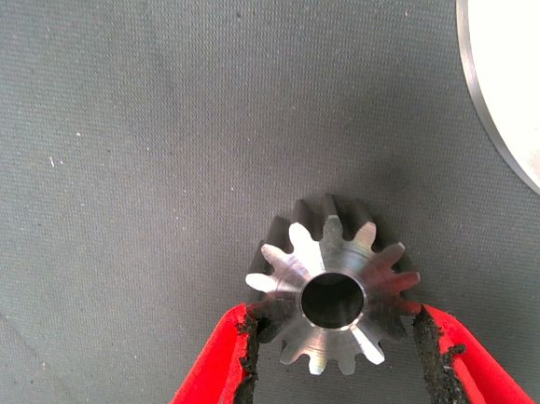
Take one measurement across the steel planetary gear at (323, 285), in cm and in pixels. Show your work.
Physical span ≈ 3.8 cm
Endpoints: (269, 232), (379, 340)
Span in the image = √((379 - 269)² + (340 - 232)²) = 154 px
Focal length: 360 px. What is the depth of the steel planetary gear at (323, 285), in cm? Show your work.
Distance = focal length · physical span / span in the image = 360 · 3.8 / 154 = 8.9 cm
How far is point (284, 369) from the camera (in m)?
0.12
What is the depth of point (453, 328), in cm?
8.1
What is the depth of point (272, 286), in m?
0.09
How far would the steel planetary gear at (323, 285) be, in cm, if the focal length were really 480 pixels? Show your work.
Distance = focal length · physical span / span in the image = 480 · 3.8 / 154 = 11.8 cm
